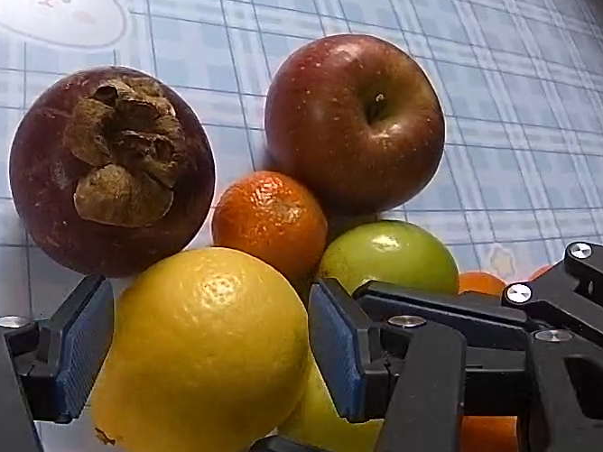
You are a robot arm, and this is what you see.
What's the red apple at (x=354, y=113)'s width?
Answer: 6.4 centimeters
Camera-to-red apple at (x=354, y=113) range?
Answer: 21.3 centimeters
